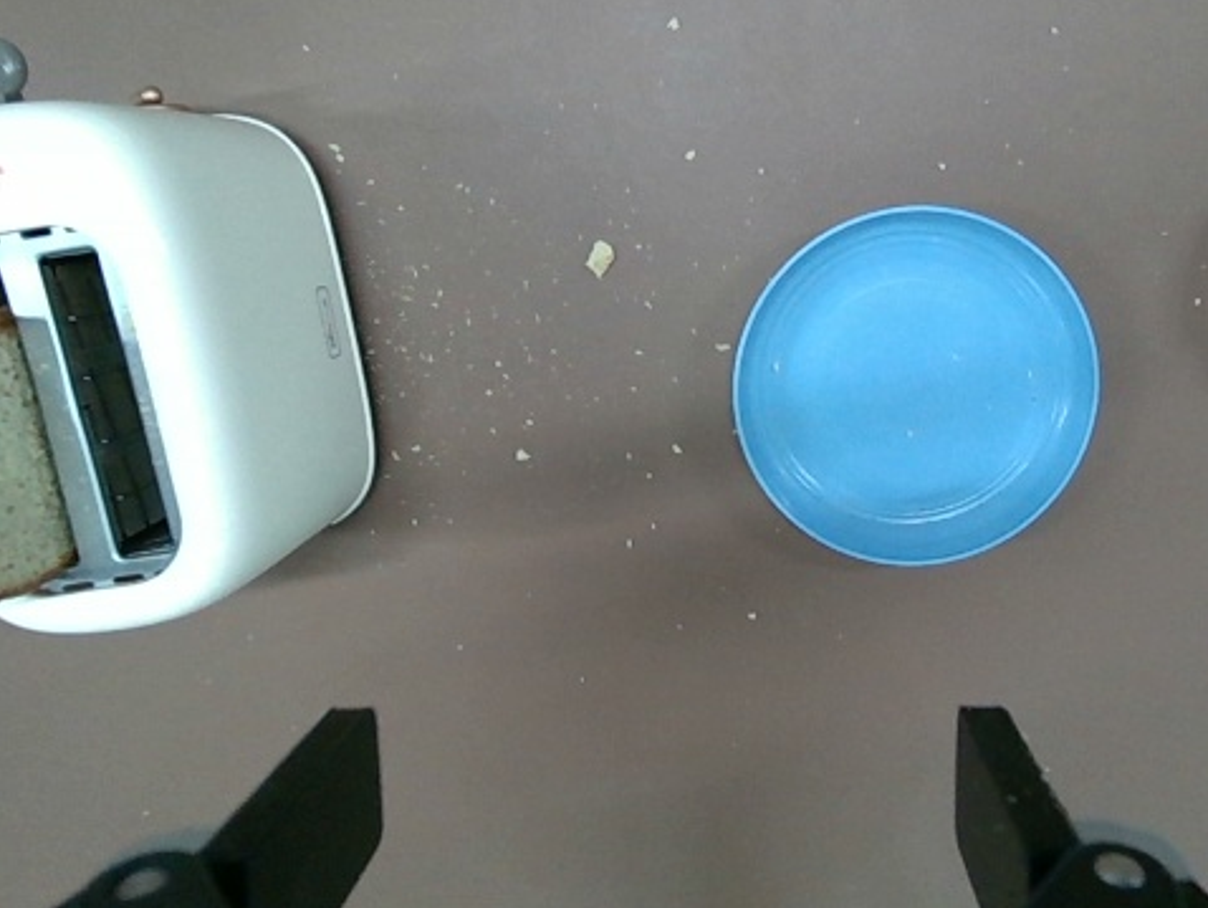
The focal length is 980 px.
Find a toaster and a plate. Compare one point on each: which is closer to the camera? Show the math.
Toaster: pixel (155, 244), depth ≈ 38.8 cm
Plate: pixel (918, 373), depth ≈ 54.7 cm
Compare the depths: 38.8 < 54.7
Closer to the camera: toaster
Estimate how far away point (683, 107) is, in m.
0.531
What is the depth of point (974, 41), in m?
0.524
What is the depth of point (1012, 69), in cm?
52.6
